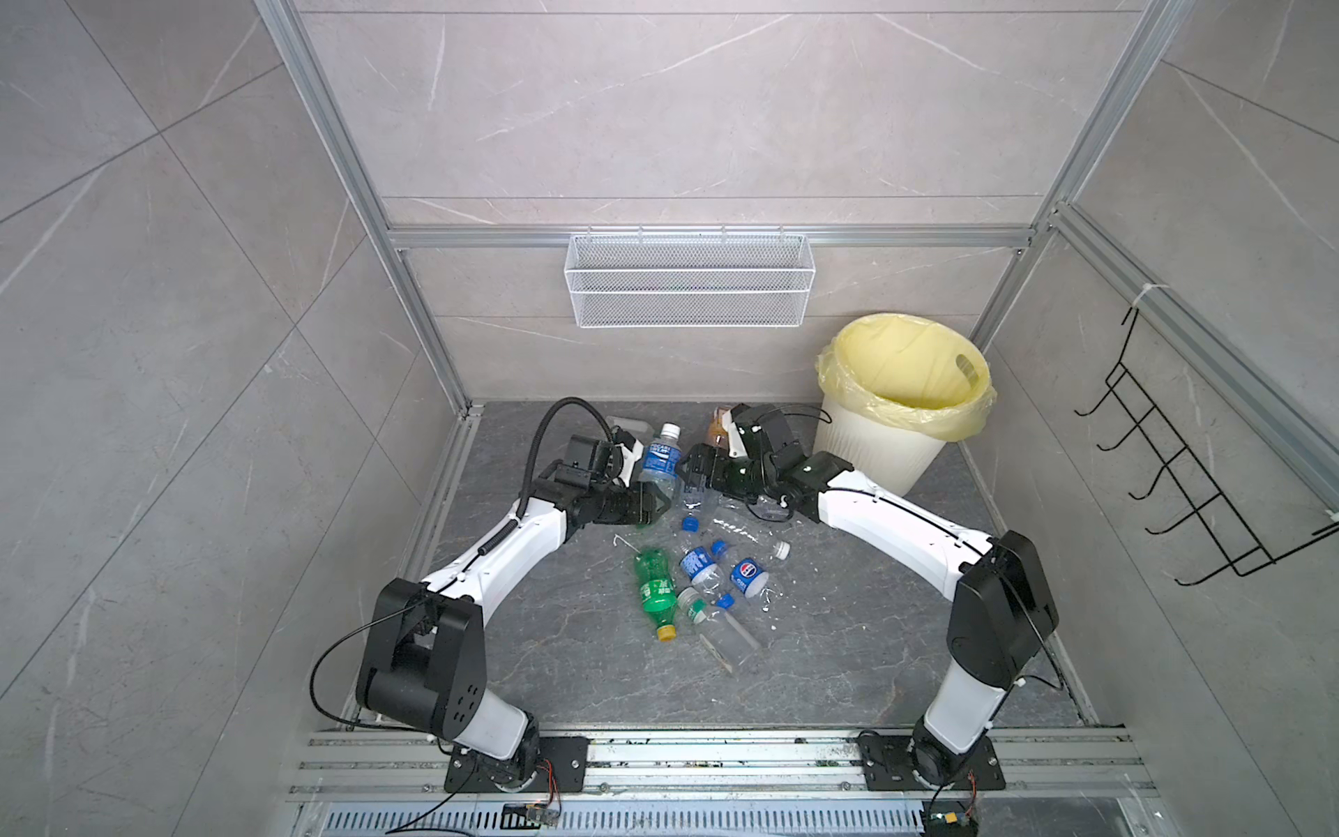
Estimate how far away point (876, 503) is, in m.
0.564
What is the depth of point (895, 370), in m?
1.045
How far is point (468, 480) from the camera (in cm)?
109.4
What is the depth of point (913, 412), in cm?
81.3
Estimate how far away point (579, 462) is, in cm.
69.3
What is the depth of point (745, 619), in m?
0.893
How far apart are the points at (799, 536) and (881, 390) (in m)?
0.370
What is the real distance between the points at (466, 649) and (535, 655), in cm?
45.2
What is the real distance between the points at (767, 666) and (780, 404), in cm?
61.2
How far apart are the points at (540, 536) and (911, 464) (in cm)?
68.3
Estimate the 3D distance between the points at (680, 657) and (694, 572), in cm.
14.1
